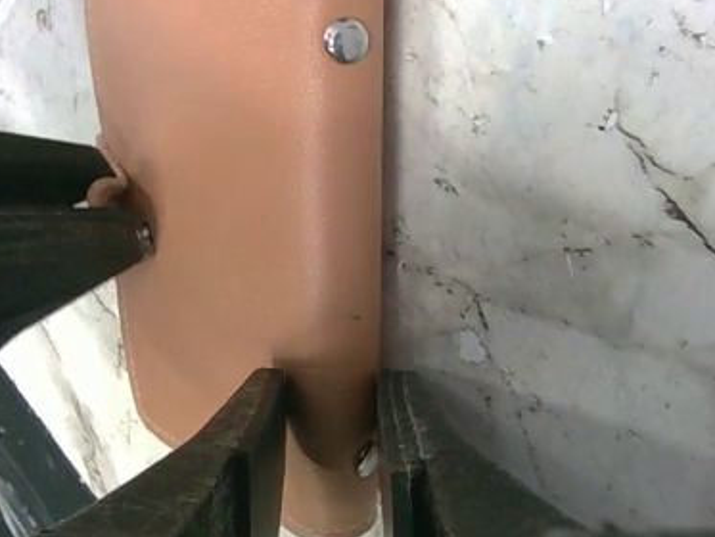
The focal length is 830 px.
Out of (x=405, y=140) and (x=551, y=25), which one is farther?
(x=405, y=140)

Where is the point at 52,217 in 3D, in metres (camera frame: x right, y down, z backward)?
(-0.054, -0.009, -0.147)

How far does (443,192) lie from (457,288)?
0.02 metres

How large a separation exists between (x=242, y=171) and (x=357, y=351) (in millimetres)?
37

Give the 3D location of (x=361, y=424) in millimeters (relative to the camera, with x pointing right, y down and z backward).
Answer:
(1, 28, -151)

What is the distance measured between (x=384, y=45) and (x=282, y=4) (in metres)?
0.02

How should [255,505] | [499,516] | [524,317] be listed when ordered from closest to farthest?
[499,516]
[255,505]
[524,317]

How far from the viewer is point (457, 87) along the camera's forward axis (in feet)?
0.42

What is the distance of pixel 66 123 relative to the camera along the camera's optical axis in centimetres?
22.9

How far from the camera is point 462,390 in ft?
0.47

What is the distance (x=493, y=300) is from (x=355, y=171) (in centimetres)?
3.0

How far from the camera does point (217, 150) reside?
0.15 meters

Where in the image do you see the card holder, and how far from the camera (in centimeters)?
(255, 179), 14.2 centimeters

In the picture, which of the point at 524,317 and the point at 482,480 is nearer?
the point at 482,480

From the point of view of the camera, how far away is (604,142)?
4.42 inches

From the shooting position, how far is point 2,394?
0.33 metres

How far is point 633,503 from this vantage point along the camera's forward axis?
4.81 inches

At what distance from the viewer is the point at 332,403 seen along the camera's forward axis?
5.81 inches
